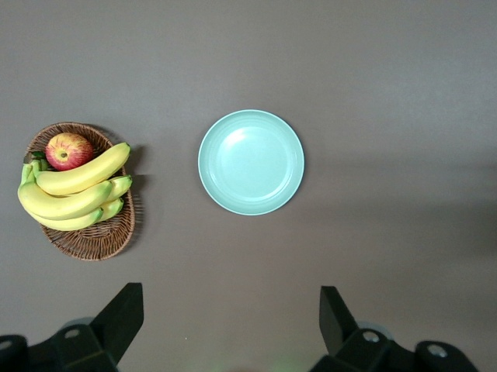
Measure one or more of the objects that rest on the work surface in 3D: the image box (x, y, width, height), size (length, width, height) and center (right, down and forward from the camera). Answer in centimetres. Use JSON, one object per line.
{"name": "turquoise plate", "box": [198, 110, 106, 105], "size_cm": [19.4, 19.3, 2.1], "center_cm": [0.5, -4.3, 57.8]}

